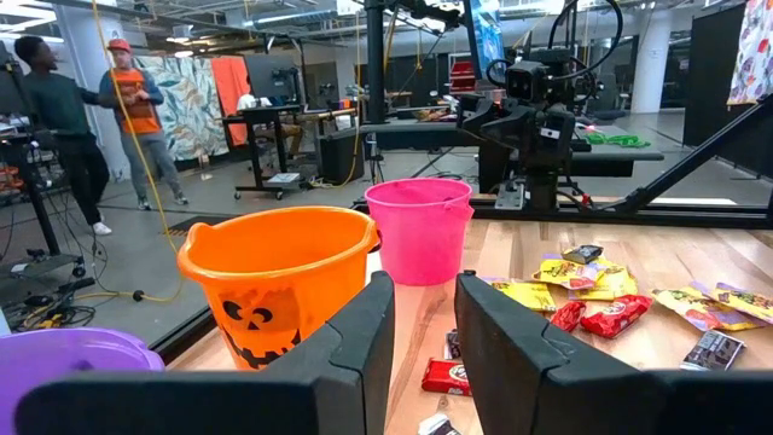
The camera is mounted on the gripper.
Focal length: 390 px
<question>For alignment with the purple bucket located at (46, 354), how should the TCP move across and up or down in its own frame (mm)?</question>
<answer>Aligning the claw with the purple bucket located at (46, 354) in the end effector's frame takes 196 mm left and 84 mm down.</answer>
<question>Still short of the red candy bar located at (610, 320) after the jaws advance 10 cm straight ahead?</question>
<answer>yes</answer>
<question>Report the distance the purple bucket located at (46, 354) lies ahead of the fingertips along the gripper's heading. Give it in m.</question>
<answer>In the pointing direction, the distance still to close between the jaws and the purple bucket located at (46, 354) is 0.075 m.</answer>
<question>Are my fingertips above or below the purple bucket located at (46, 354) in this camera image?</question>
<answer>In the camera image, the fingertips are above the purple bucket located at (46, 354).</answer>
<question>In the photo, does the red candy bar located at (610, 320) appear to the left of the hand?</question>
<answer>no</answer>
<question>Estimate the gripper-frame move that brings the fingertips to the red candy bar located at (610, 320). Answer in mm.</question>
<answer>Using the gripper's own axes, the move from the fingertips to the red candy bar located at (610, 320) is 209 mm right, 170 mm down and 235 mm forward.</answer>
